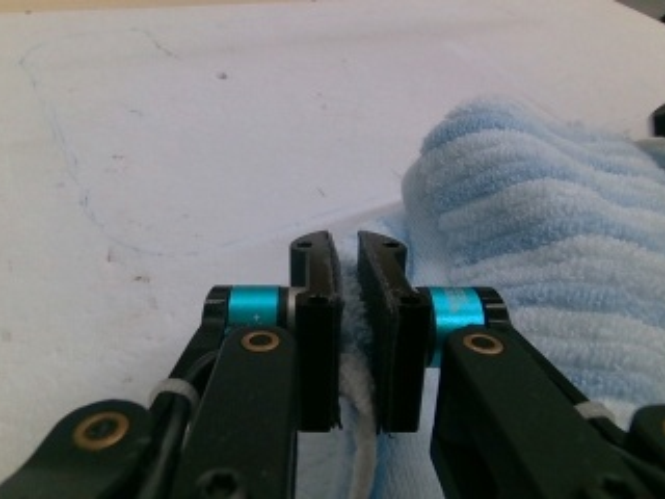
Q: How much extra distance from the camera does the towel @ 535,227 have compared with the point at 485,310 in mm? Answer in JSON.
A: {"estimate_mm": 35}
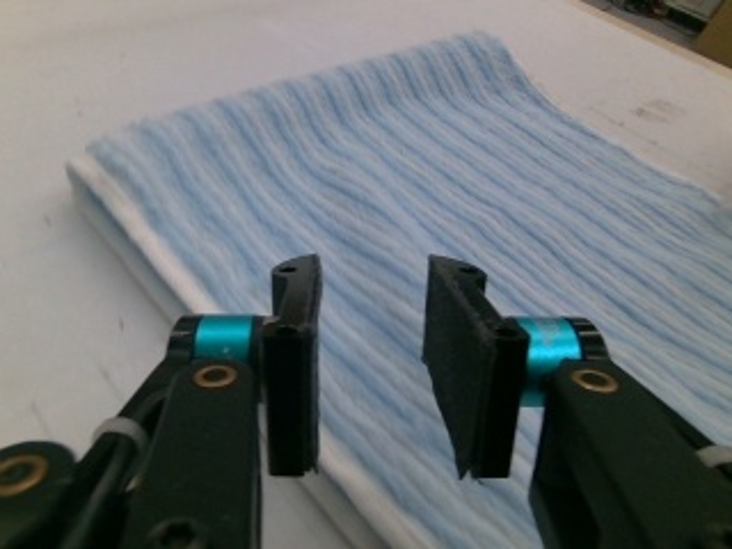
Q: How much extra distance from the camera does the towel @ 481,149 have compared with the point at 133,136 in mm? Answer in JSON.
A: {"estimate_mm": 81}
